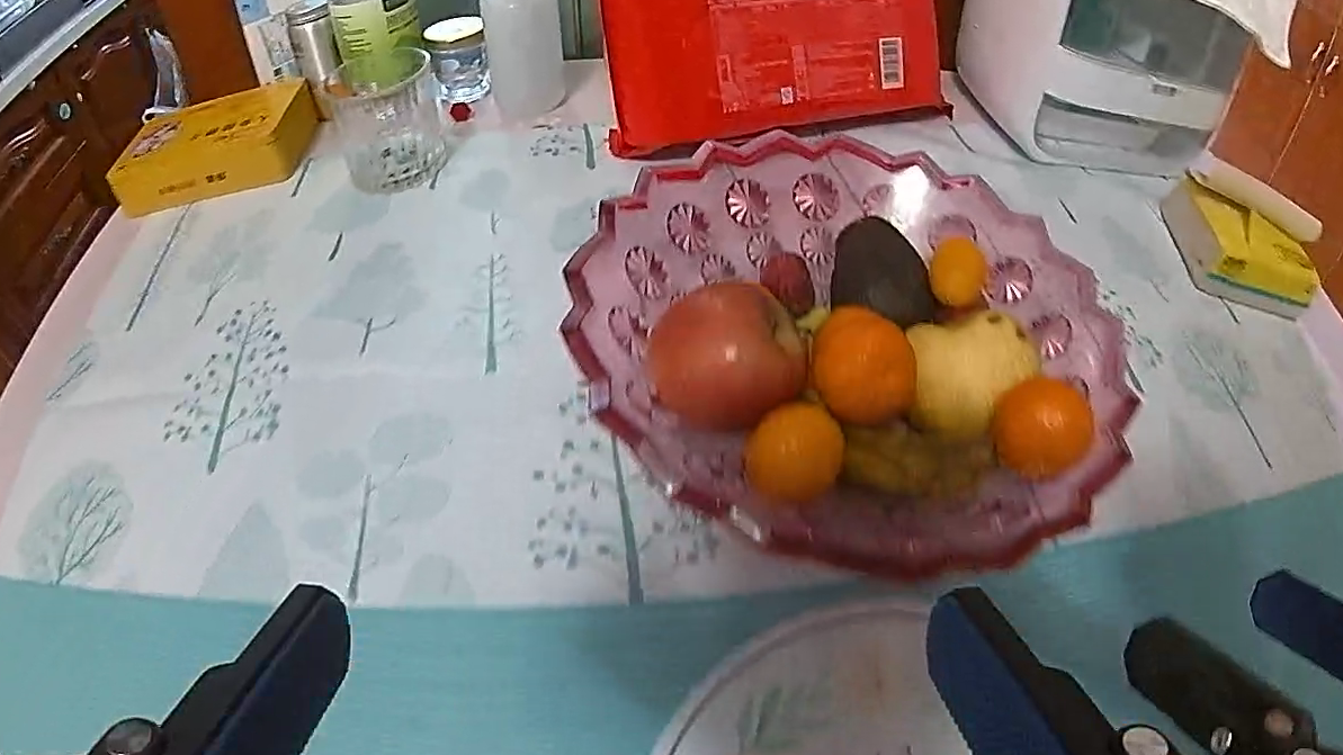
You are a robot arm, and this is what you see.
1. Mirror this picture across its vertical midline: is the dark avocado now left or right of centre?
left
2. Suppose the planner flips the frame vertically. Which side, left or right, holds the dark avocado?
right
